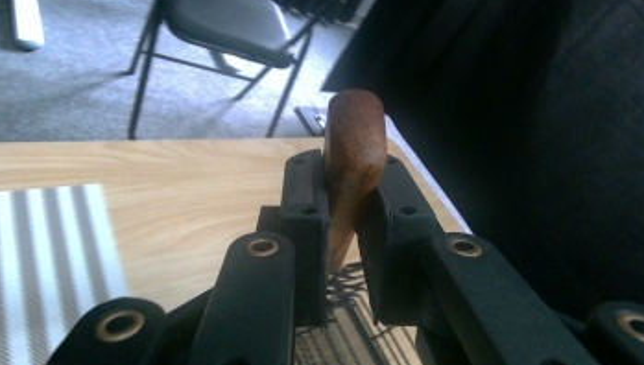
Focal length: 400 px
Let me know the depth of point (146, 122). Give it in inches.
50.6
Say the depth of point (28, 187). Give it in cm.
34.1
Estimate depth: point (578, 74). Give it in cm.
121.2
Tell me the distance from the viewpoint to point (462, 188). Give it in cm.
151.6
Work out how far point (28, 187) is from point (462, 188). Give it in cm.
141.0
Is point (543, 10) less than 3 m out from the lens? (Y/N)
Y
